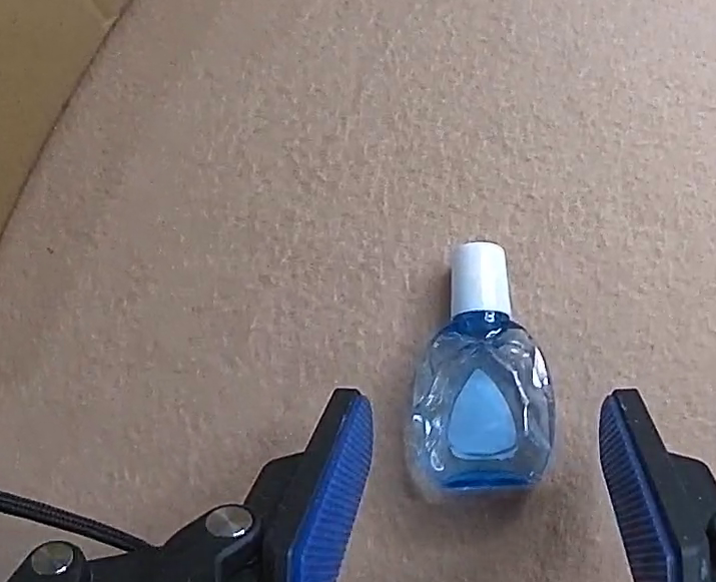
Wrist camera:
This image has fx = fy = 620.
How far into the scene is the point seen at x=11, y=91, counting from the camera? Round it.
16 cm

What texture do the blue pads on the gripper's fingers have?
Fine parallel ridges

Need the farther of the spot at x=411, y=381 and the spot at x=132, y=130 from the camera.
The spot at x=132, y=130

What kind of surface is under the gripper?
It is a light brown, slightly fuzzy surface that looks like carpet or fabric.

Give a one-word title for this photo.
Bottle

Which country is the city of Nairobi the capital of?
Kenya

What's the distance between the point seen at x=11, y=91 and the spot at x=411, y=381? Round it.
15 cm

